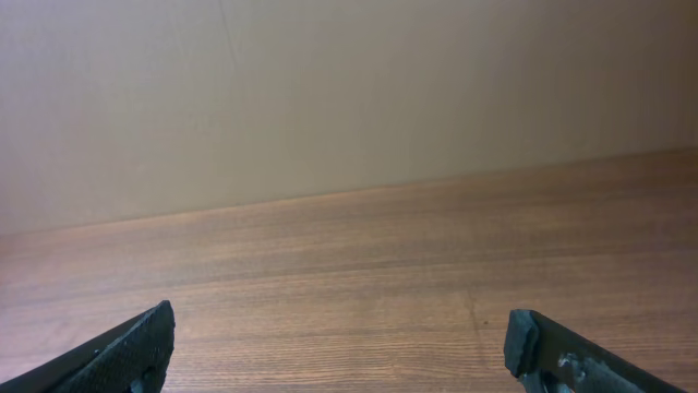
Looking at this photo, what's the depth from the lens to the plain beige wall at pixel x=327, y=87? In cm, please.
Roughly 57.8 cm
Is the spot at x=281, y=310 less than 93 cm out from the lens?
Yep
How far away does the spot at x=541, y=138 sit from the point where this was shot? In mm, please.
Roughly 595 mm
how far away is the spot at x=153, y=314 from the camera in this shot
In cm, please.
Roughly 8.5 cm
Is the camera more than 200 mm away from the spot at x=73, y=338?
Yep
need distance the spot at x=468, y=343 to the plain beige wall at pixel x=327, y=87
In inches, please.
Roughly 16.9 in
